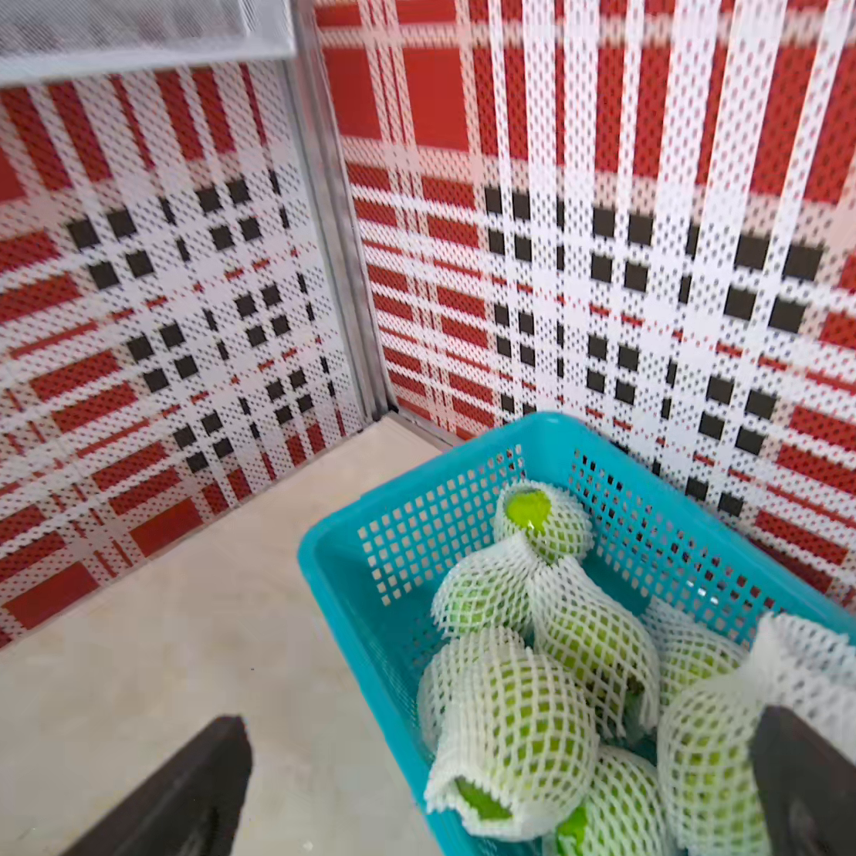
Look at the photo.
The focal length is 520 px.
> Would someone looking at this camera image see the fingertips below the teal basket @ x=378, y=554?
Yes.
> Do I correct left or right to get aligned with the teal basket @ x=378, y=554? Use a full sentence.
The lateral correction needed for the teal basket is to the left.
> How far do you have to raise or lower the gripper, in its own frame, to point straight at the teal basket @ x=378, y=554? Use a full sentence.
The up/down offset of the teal basket @ x=378, y=554 from the tool axis, in the tool frame, is 17.5 centimetres down.
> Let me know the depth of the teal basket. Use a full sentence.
From the lens, the teal basket is about 43.4 centimetres away.
